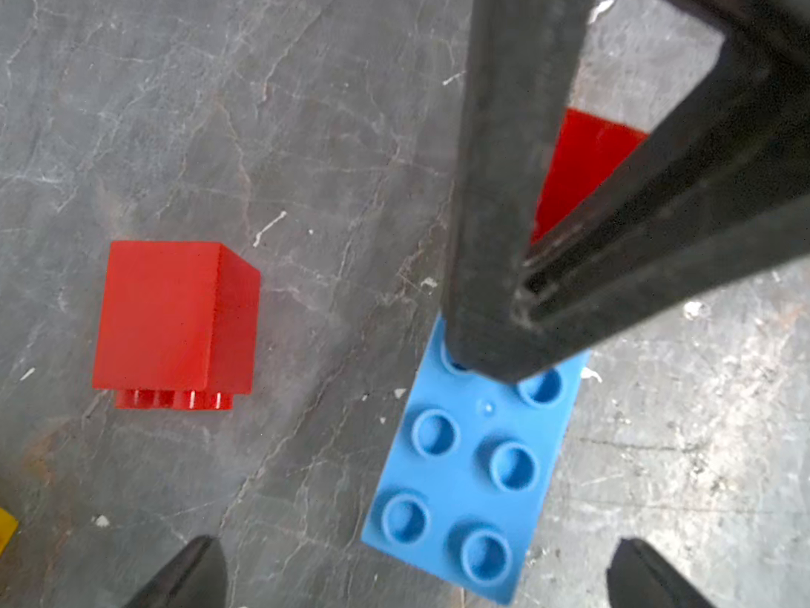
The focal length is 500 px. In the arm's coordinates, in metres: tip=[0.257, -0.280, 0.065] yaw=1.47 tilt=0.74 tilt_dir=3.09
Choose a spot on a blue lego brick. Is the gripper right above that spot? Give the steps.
Blue lego brick: at (471, 468)
Where the gripper would land: (420, 582)
Error right in the image ≈ 0.010 m
Error up in the image ≈ 0.020 m
Image right, in the arm's axes = (cos(yaw), sin(yaw)) = (cos(1.47), sin(1.47)) = (0.101, 0.995)
Image up, in the arm's axes = (-sin(yaw), cos(yaw)) = (-0.995, 0.101)
Move = error right × image right + error up × image up = 0.010 × (0.101, 0.995) + 0.020 × (-0.995, 0.101) = (-0.019, 0.012) m
Target = tip + move = (0.257, -0.280) + (-0.019, 0.012) = (0.238, -0.268) m
Length of the move = √((-0.019)² + 0.012²) = 0.022 m
Lined up (within 0.02 m)? 0.022 ≥ 0.02, so no
